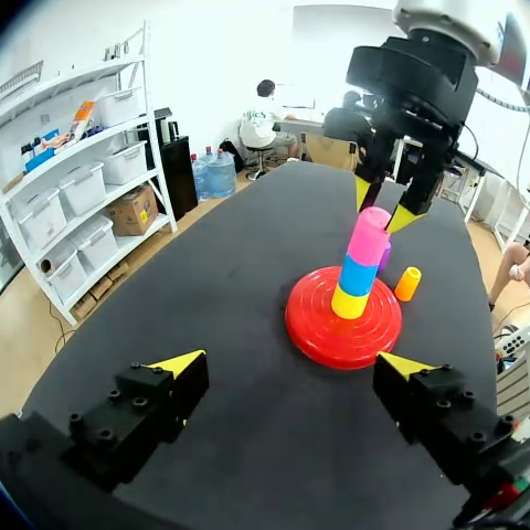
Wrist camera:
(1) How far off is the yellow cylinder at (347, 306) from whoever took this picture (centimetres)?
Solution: 28.7 centimetres, roughly.
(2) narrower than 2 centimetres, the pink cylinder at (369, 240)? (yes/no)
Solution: no
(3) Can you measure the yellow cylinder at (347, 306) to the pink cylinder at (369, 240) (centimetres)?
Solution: ~10.1 centimetres
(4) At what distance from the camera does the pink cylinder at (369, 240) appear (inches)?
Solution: I'd say 8.7 inches.
